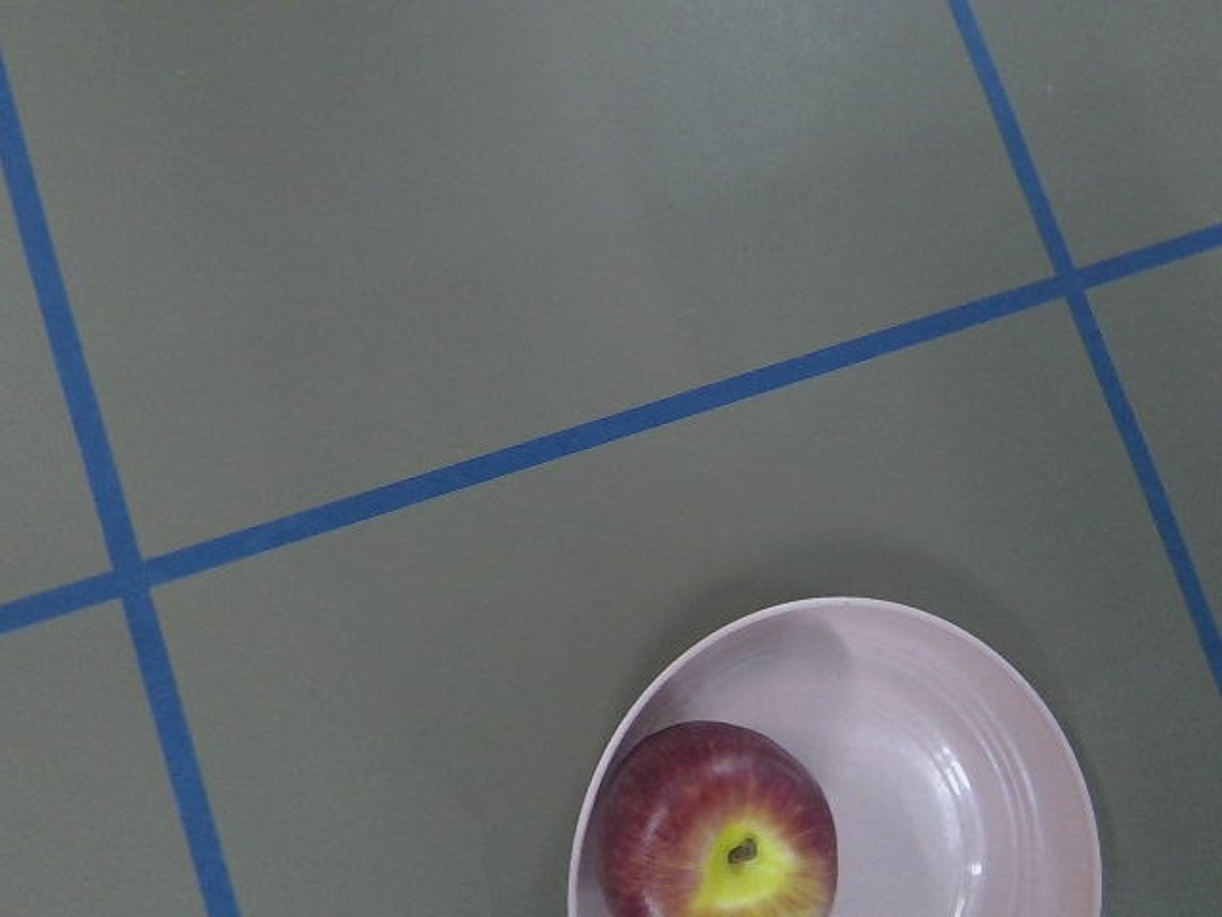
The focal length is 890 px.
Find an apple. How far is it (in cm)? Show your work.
Location: (715, 826)
Edge pixels: (596, 818), (831, 818)
Size in pixels = 831 - 596 = 235 px
Actual size ≈ 7.7 cm
Depth = focal length * actual size / size in pixels = 890 * 7.7 / 235 = 29.2 cm
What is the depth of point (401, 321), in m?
0.344
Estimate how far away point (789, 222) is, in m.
0.374
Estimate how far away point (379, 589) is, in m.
0.330
